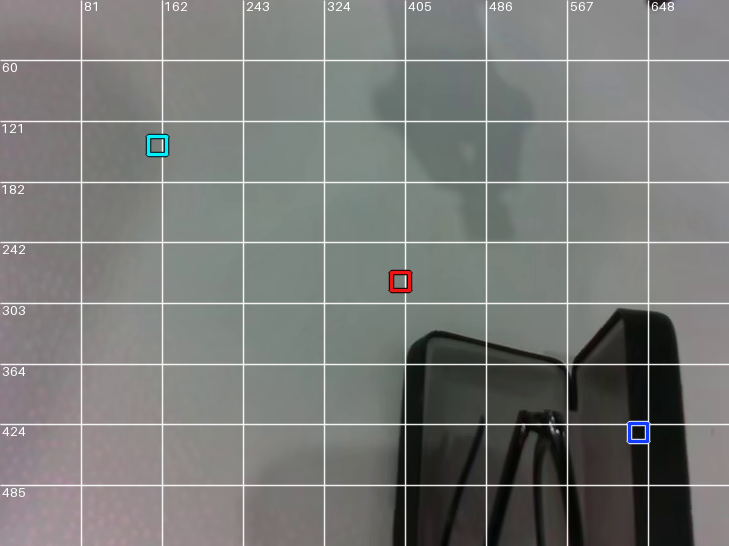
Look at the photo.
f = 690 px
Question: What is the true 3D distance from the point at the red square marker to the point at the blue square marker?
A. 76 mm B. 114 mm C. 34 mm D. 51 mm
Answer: B.

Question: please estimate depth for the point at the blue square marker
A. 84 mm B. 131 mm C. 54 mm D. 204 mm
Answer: D.

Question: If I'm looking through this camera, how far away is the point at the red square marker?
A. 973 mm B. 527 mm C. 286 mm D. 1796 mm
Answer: C.

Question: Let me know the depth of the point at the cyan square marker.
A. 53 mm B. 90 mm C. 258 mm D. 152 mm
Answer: C.

